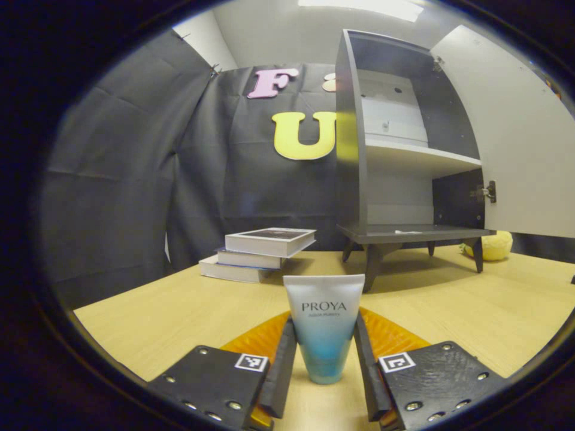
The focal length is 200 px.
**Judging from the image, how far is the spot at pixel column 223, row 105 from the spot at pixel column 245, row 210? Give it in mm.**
~756 millimeters

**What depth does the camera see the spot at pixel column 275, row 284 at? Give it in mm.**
~453 millimeters

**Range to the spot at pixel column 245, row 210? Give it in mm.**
~895 millimeters

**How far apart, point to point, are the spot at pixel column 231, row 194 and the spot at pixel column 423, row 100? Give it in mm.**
~1042 millimeters

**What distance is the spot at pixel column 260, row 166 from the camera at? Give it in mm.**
~892 millimeters

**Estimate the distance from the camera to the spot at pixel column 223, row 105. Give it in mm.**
~944 millimeters

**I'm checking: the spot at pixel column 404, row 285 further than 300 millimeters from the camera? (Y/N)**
Y

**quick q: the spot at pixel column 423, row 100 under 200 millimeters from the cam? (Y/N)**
N

